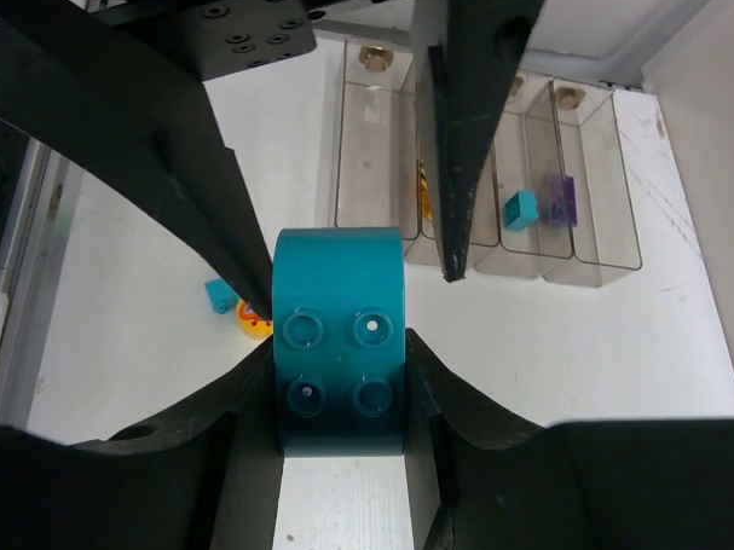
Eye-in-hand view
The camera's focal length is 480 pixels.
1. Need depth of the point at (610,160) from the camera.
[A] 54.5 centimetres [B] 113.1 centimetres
A
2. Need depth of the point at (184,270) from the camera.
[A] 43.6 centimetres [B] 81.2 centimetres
A
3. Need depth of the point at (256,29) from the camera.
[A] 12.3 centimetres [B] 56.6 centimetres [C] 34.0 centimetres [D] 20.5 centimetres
A
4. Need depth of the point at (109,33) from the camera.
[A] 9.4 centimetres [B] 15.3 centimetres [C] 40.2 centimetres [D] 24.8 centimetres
A
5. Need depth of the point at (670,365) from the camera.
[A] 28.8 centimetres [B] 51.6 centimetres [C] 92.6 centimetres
B
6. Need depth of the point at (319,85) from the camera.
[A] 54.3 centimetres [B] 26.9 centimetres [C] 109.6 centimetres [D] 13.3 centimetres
A
